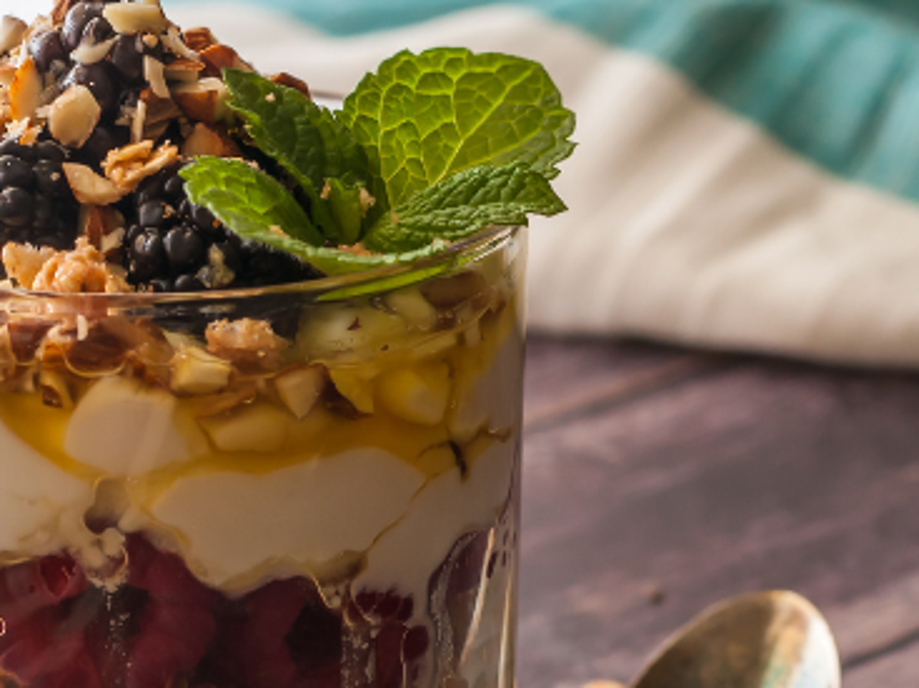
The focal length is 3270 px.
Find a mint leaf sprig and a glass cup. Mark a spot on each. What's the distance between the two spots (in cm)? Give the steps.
Mint leaf sprig: pixel (389, 161), depth ≈ 31.9 cm
Glass cup: pixel (133, 661), depth ≈ 30.3 cm
Offset across the image ≈ 5.5 cm
Depth offset = 31.9 - 30.3 = 1.6 cm
Straight-line distance = √(offset across the image² + depth offset²) = √(5.5² + 1.6²) = 5.7 cm
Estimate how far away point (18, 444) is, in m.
0.299
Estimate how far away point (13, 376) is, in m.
0.297
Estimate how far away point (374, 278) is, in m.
0.297
